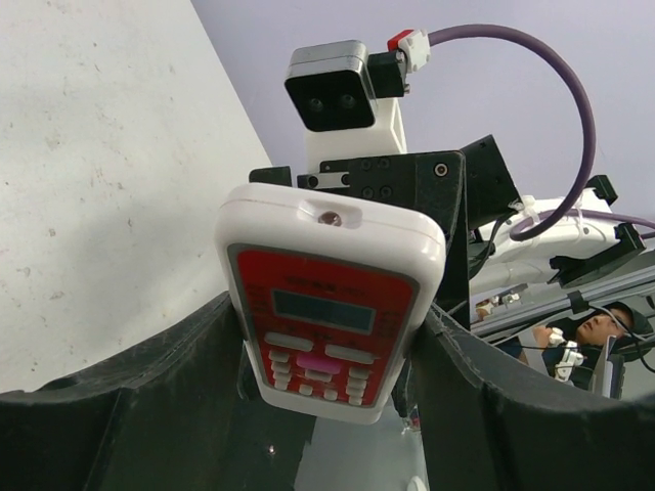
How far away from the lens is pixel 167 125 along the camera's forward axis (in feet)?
1.610

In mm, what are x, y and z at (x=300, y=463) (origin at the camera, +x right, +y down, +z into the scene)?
(-29, 239, 481)

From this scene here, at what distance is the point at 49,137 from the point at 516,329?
807mm

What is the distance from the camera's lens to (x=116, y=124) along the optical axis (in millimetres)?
409

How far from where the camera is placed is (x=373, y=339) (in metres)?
0.124

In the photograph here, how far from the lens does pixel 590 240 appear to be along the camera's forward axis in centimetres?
43.3

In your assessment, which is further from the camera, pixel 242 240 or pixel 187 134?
pixel 187 134

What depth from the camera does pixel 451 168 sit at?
0.215 m

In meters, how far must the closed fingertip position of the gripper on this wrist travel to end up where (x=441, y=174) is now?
0.101

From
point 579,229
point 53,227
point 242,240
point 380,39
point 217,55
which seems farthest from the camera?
point 217,55

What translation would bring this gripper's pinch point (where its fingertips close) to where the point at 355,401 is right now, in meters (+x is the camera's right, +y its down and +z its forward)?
(0.010, 0.037, 0.009)

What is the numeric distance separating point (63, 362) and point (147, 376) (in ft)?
0.784

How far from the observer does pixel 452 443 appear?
0.280 feet

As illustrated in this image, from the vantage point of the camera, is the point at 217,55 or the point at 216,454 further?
the point at 217,55

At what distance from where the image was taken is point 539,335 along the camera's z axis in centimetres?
84.6

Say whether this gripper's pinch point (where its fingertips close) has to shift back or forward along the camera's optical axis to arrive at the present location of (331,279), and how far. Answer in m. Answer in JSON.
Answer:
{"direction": "back", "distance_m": 0.043}

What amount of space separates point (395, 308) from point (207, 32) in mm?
789

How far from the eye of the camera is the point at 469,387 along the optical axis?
75mm

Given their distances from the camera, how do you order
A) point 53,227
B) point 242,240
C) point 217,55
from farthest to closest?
point 217,55
point 53,227
point 242,240

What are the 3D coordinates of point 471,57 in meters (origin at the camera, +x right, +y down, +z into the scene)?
(0.233, -0.303, 0.708)

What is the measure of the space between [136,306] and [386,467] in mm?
551

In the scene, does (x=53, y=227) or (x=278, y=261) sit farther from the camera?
(x=53, y=227)

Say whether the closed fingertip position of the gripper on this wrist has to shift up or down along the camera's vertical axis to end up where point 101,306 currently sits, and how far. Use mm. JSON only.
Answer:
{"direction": "down", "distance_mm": 24}

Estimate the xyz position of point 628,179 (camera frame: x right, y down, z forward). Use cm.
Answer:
(55.8, -12.2, 79.6)

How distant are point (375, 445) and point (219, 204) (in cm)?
46.5

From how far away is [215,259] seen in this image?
1.572ft

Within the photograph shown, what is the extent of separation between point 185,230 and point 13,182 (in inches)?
6.78
